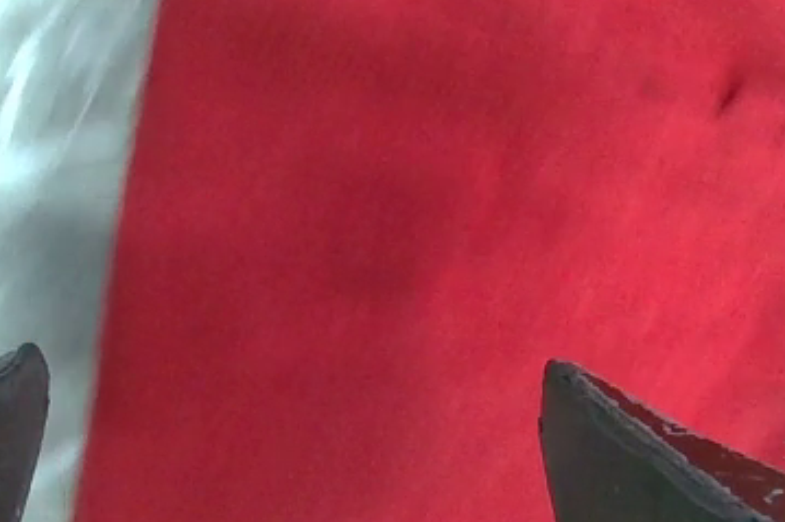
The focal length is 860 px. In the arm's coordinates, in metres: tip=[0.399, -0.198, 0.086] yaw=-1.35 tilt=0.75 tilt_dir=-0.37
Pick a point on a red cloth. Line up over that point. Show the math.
Red cloth: at (534, 29)
Going straight down, the gripper lands at: (175, 278)
Error right in the image ≈ 0.099 m
Error up in the image ≈ 0.059 m
Image right, in the arm's axes = (cos(yaw), sin(yaw)) = (cos(-1.35), sin(-1.35)) = (0.219, -0.976)
Image up, in the arm's axes = (-sin(yaw), cos(yaw)) = (0.976, 0.219)
Move = error right × image right + error up × image up = 0.099 × (0.219, -0.976) + 0.059 × (0.976, 0.219) = (0.079, -0.084) m
New position = tip + move = (0.399, -0.198) + (0.079, -0.084) = (0.478, -0.282) m
Distance to move = √(0.079² + (-0.084)²) = 0.115 m
Lined up to begin with (within 0.02 m)? 0.115 ≥ 0.02, so no
